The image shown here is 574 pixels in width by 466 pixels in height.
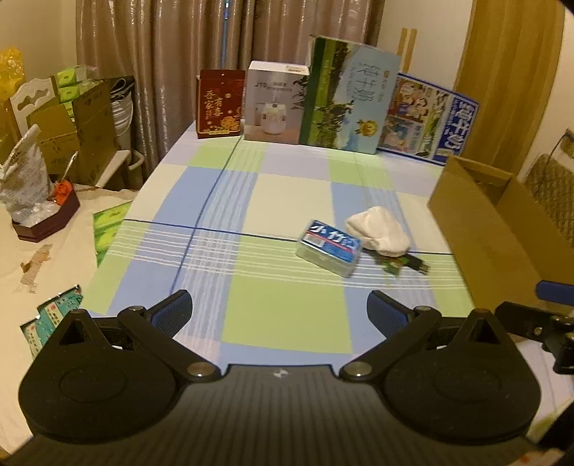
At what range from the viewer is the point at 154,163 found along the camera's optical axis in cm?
158.2

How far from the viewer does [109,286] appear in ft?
0.970

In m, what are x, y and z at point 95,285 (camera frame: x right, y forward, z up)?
(-0.248, 0.291, -0.078)

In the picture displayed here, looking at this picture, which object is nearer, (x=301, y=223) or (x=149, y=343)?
(x=149, y=343)

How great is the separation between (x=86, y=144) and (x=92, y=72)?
443 millimetres

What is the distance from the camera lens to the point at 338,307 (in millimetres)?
323

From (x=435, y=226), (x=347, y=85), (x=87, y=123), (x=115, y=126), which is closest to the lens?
(x=435, y=226)

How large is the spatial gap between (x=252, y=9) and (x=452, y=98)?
111.2cm

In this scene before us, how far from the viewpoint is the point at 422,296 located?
1.129 feet

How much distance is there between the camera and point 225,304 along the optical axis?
0.309m

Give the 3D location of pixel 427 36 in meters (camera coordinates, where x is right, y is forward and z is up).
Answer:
(0.544, 0.687, 0.704)

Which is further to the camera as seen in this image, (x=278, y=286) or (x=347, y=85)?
(x=347, y=85)

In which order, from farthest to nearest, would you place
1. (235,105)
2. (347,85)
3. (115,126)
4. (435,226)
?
(115,126), (235,105), (347,85), (435,226)

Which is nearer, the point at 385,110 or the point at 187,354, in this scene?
the point at 187,354

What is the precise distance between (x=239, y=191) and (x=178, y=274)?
20.0 centimetres

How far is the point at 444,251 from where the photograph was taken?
42.2 centimetres

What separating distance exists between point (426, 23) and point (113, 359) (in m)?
1.178

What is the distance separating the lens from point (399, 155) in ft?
2.244

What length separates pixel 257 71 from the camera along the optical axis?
510mm

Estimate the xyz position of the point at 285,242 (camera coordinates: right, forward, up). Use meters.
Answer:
(0.008, 0.399, -0.022)

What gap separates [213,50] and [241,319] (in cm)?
143.3

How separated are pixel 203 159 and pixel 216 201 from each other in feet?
0.490

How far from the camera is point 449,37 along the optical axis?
56.9 centimetres
